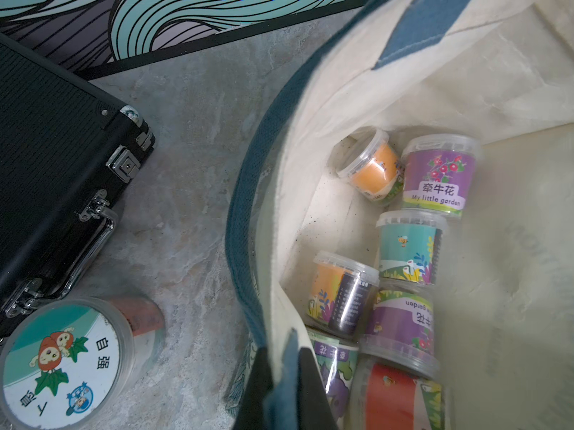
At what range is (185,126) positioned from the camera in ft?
1.022

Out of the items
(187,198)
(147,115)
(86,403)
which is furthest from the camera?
(147,115)

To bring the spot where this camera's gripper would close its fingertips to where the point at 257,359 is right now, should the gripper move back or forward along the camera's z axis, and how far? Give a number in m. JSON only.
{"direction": "back", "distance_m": 0.017}

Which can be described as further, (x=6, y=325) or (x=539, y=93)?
(x=6, y=325)

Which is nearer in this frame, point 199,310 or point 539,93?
point 539,93

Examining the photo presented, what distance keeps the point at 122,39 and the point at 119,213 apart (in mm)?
230

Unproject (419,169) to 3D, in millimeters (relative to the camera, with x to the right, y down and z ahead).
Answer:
(131, -42, 243)

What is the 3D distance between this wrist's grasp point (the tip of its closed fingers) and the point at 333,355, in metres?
0.136

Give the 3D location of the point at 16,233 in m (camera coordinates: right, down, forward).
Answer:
(-0.236, 0.015, 0.203)

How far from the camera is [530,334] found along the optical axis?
0.207 m

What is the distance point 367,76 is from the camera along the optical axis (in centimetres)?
11.0

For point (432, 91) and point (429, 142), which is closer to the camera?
point (432, 91)

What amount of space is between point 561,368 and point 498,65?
217 millimetres

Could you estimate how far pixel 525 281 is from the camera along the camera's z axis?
0.708 feet

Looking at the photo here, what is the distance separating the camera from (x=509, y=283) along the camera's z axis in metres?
0.223

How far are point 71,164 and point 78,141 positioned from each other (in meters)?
0.023

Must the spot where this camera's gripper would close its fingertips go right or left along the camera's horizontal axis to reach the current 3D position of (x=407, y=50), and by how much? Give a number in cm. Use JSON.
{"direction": "right", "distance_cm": 5.5}

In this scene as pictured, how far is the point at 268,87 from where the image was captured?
342 mm

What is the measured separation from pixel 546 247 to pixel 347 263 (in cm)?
16.4

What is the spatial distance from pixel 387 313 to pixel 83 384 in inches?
9.65

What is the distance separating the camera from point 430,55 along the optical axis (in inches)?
4.68

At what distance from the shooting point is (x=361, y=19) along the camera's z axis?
82mm

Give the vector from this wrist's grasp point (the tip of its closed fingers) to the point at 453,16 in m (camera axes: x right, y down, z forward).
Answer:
(0.073, -0.131, 0.011)

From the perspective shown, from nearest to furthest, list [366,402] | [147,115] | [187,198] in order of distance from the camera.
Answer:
[366,402], [187,198], [147,115]

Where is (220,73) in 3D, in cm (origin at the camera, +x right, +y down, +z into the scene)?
(-9.3, -18.5, 33.8)

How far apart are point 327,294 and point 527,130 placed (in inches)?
8.44

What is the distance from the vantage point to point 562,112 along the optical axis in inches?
7.23
